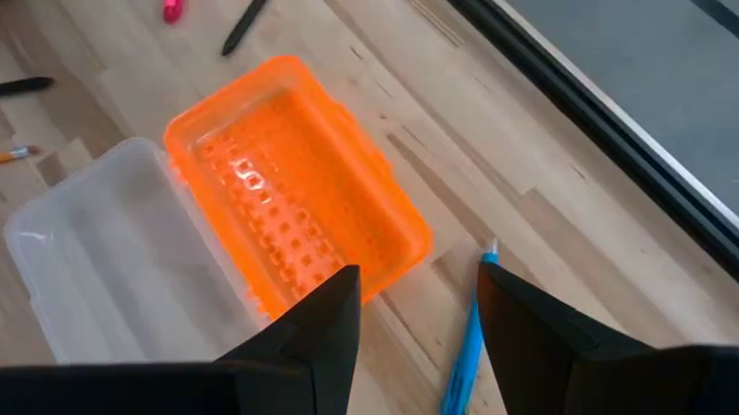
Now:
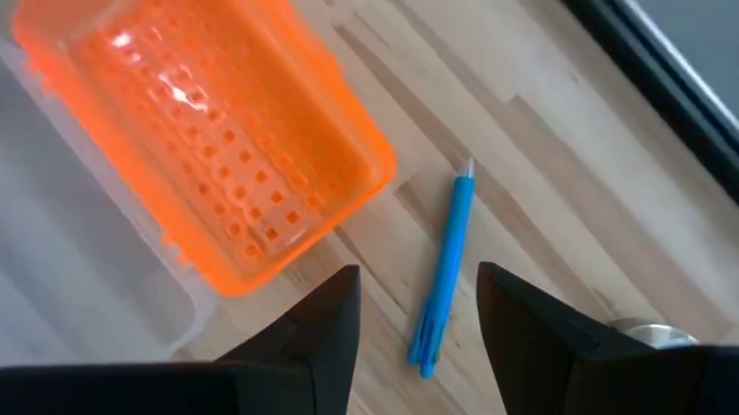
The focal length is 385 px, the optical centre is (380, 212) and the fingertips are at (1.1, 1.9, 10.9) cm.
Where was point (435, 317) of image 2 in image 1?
[465, 374]
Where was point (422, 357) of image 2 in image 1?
[453, 411]
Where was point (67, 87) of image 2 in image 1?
[192, 177]
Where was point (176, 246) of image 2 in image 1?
[257, 298]
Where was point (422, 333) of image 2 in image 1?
[453, 389]
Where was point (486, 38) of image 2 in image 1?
[507, 144]
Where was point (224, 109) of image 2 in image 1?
[299, 195]
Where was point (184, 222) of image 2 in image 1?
[263, 281]
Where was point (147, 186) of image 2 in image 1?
[238, 252]
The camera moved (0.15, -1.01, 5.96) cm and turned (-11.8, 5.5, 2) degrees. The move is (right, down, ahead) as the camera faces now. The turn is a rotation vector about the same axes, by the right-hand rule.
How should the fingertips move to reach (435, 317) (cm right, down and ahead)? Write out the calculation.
In image 1: (465, 374)
Lens distortion: small
Corrected for the turn = (465, 374) rotated by (11.8, -5.5, -2) degrees = (427, 283)
Shift in y = 283 - 317 = -34 px
Pixels from centre = 283 - 212 = 71 px
Depth = (focal length · move down - pixels from centre · move ahead) / shift = (385 · (-1.01) - 71 · 5.96) / (-34) = (-388.85 - 423.16) / (-34) = -812.01 / (-34) = 23.9 cm
Right of the camera = (x - centre x) · depth / focal length = (435 - 380) · 23.9 / 385 = 3.4 cm
Down from the camera = (y - centre y) · depth / focal length = (317 - 212) · 23.9 / 385 = 6.5 cm
From the fingertips = (right, down, depth) - fingertips = (3.4, 6.5, 23.9) - (1.1, 1.9, 10.9) = (2.3, 4.6, 13.0) cm
Between the fingers? no
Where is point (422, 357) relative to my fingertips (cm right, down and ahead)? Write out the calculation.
In image 1: (453, 411)
Lens distortion: small
Corrected for the turn = (453, 411) rotated by (11.8, -5.5, -2) degrees = (416, 315)
Shift in y = 315 - 357 = -42 px
Pixels from centre = 315 - 212 = 103 px
Depth = (focal length · move down - pixels from centre · move ahead) / shift = (385 · (-1.01) - 103 · 5.96) / (-42) = (-388.85 - 613.88) / (-42) = -1002.73 / (-42) = 23.9 cm
Right of the camera = (x - centre x) · depth / focal length = (422 - 380) · 23.9 / 385 = 2.6 cm
Down from the camera = (y - centre y) · depth / focal length = (357 - 212) · 23.9 / 385 = 9.0 cm
From the fingertips = (right, down, depth) - fingertips = (2.6, 9.0, 23.9) - (1.1, 1.9, 10.9) = (1.5, 7.1, 13.0) cm
Between the fingers? no
